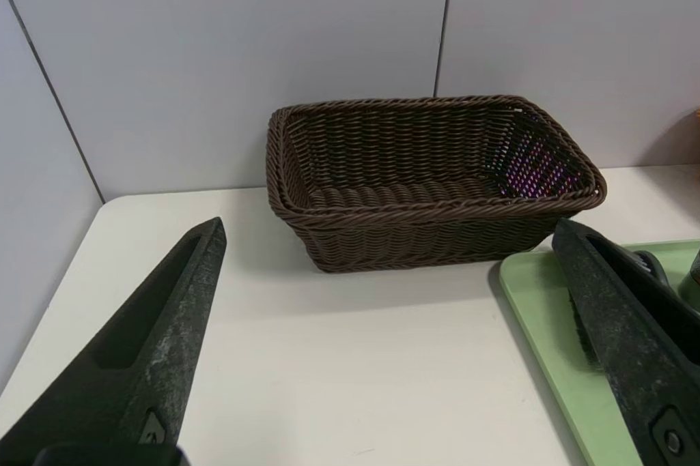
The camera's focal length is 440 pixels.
Can u tell how long the dark brown basket @ x=427, y=181 is
Answer in cm. 29.6 centimetres.
Find the distance between the dark brown basket @ x=427, y=181 and the camera. Answer in cm. 54.0 centimetres.
